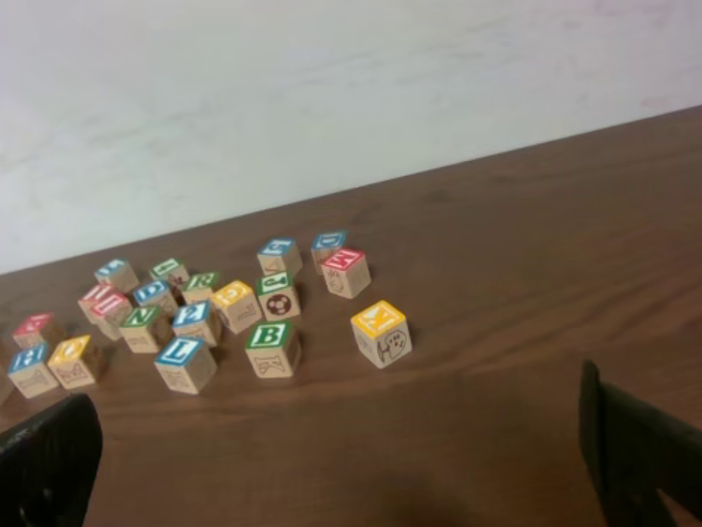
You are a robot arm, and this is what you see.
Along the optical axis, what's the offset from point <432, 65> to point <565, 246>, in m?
-0.138
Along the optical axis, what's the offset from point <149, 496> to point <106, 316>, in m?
0.141
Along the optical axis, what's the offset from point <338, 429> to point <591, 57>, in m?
0.253
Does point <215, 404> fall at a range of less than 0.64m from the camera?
yes
